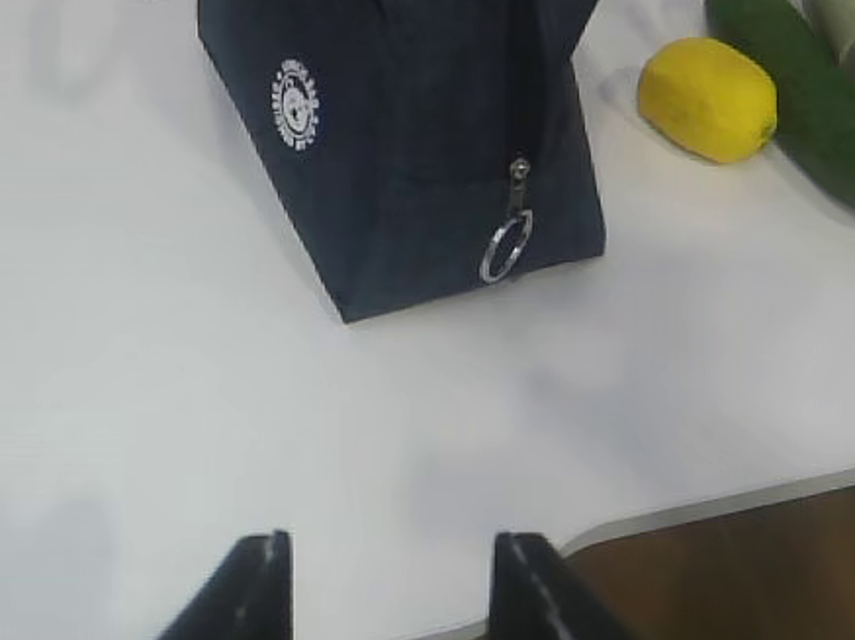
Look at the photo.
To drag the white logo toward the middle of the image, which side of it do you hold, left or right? right
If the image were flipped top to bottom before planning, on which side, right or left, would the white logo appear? left
